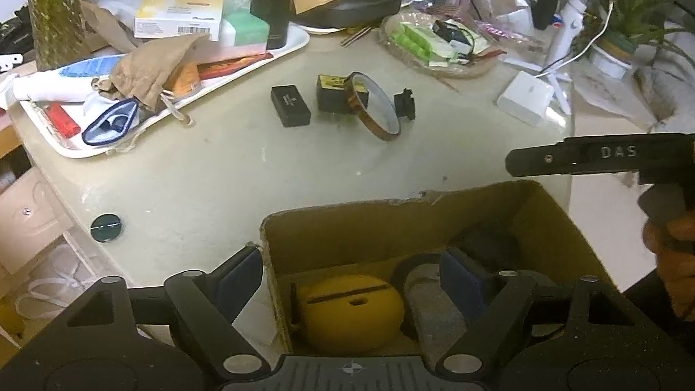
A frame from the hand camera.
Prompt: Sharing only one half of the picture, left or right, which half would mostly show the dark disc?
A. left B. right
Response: A

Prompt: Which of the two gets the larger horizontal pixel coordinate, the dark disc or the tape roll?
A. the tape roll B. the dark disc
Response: A

